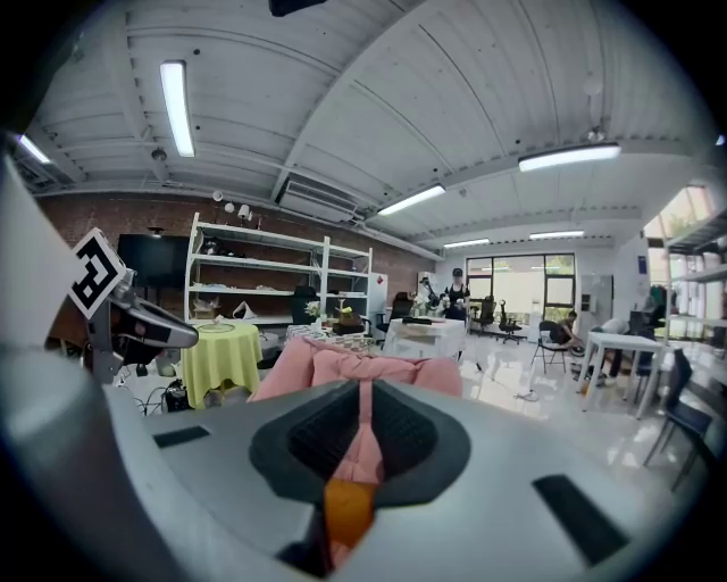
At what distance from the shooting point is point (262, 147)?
1584mm

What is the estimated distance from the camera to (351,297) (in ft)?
10.298

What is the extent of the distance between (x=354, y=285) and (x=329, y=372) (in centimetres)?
317.4

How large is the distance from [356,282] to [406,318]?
2.020 metres

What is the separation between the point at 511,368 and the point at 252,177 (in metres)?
5.216

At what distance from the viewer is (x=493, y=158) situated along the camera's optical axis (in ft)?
5.047

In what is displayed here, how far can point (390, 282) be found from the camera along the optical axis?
15.031 feet

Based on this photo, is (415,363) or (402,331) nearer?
(415,363)

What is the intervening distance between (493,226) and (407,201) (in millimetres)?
2340

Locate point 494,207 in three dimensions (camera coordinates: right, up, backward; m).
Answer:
(2.484, 1.677, -2.669)

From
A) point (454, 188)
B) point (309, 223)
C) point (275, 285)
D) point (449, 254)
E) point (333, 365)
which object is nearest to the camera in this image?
point (333, 365)

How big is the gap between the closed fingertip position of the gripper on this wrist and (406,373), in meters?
0.467

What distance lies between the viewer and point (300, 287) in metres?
2.397

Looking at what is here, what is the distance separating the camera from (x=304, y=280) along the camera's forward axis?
3.146 metres

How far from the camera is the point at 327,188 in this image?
2.472 metres

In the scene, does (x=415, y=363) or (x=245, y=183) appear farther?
(x=245, y=183)

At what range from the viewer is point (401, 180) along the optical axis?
7.733 ft

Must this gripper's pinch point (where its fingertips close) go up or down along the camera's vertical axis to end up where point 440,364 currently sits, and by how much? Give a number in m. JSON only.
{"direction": "down", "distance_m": 0.165}

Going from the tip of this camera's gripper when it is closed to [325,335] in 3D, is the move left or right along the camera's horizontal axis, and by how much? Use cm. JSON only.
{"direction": "left", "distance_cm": 36.0}

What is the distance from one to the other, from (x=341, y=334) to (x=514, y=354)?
3.671m

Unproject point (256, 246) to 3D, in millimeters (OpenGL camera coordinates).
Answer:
(-1854, 809, -2561)

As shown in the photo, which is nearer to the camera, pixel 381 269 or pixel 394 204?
pixel 394 204

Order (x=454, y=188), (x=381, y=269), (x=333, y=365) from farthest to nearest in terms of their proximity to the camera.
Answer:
(x=381, y=269), (x=454, y=188), (x=333, y=365)

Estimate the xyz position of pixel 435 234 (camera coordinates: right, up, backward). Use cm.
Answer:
(181.9, 155.6, -420.3)

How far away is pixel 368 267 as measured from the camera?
3.344 metres

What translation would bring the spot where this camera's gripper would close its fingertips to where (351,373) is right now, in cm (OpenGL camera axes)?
(-4.1, -20.9, -43.3)

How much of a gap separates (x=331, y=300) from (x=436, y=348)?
199.3 cm
